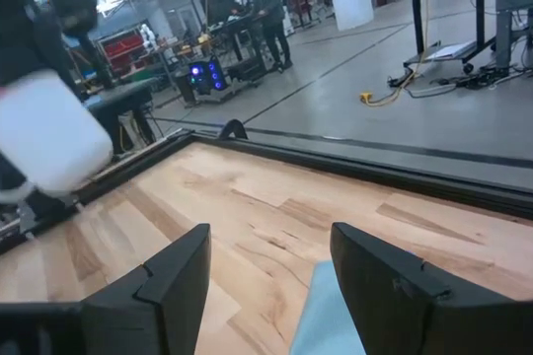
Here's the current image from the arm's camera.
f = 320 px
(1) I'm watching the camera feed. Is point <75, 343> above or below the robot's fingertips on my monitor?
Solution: Below
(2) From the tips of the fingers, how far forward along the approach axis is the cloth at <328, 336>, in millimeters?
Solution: 88 mm
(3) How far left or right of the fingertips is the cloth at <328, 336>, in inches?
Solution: Right by 2.2 in
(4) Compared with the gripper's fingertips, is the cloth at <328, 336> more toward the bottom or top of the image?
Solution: Bottom
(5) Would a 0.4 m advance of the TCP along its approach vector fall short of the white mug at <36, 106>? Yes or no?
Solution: No
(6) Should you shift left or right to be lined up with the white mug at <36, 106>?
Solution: Left
